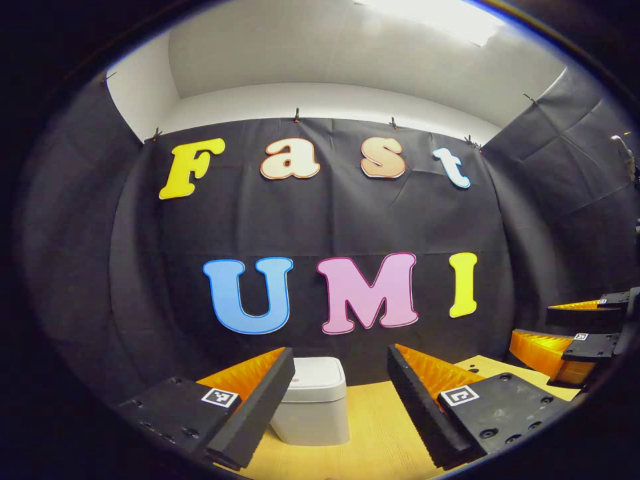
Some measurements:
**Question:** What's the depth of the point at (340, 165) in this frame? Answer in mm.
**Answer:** About 783 millimeters.

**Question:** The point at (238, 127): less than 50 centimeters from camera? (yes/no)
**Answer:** no

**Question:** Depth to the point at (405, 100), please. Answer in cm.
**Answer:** That's 140.1 centimeters.

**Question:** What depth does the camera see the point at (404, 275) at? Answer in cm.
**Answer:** It's 67.9 centimeters away.

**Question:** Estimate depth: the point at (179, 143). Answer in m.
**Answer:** I'd estimate 0.785 meters.

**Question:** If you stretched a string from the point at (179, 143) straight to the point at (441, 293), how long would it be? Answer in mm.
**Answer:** Estimated: 1388 millimeters.

